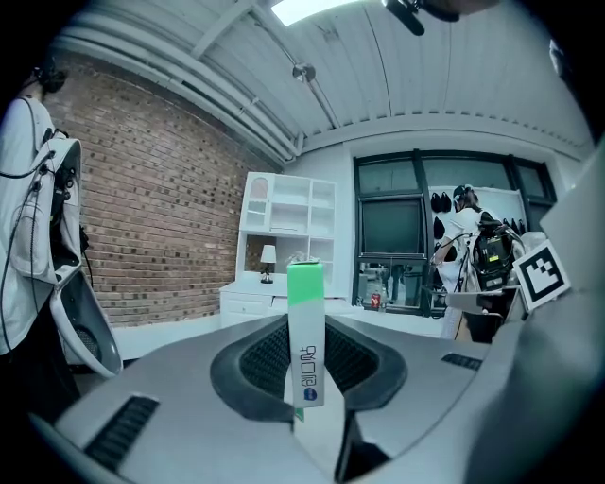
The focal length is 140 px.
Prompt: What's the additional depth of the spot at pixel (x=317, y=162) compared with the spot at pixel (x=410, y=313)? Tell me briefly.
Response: Around 0.55 m, I think.

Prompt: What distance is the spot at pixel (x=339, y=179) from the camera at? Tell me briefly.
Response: The spot at pixel (x=339, y=179) sits about 1.76 m away.

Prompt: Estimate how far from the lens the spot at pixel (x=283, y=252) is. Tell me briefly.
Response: 2.12 m from the camera.

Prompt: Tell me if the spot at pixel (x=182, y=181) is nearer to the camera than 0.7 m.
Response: nope

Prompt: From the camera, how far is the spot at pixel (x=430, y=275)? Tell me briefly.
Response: It's 1.32 m away.

